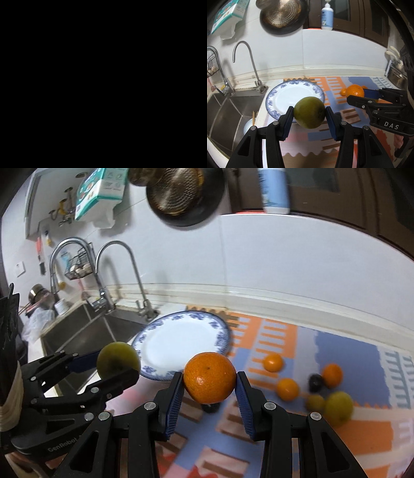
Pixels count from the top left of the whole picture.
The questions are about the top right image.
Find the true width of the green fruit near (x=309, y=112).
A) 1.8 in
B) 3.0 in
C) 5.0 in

A)

